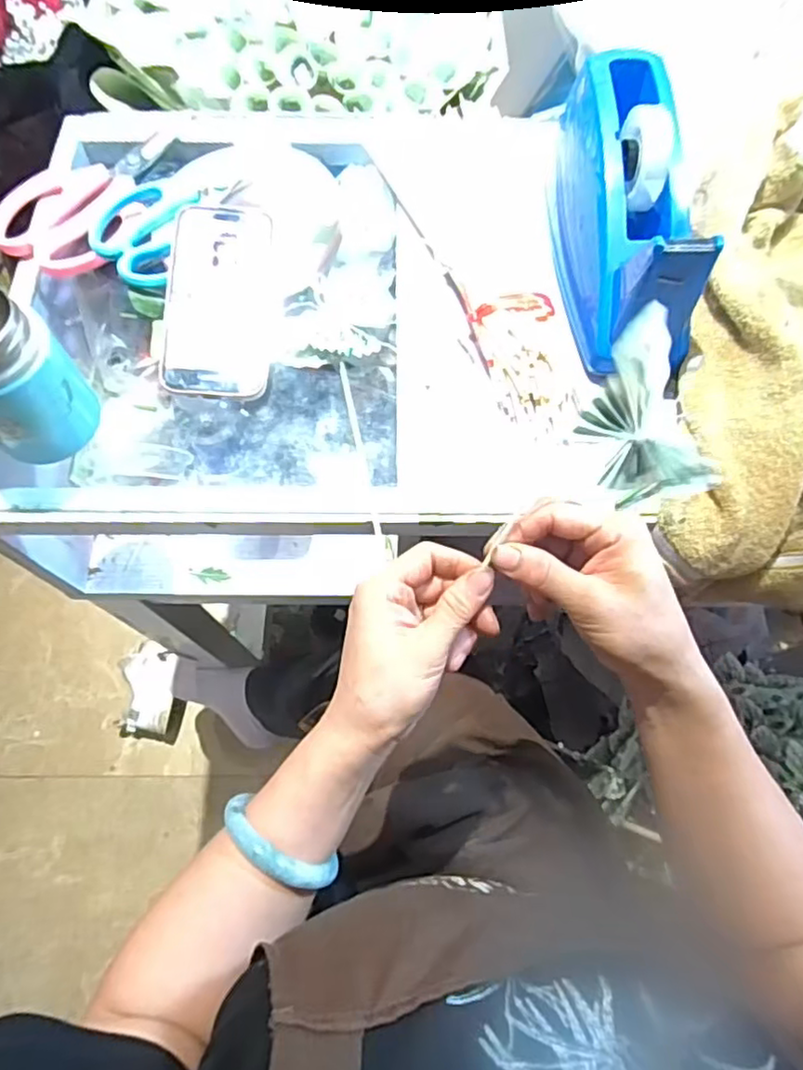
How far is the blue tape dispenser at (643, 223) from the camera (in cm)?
43.6
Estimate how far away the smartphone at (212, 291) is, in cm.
45.1
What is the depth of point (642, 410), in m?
0.317
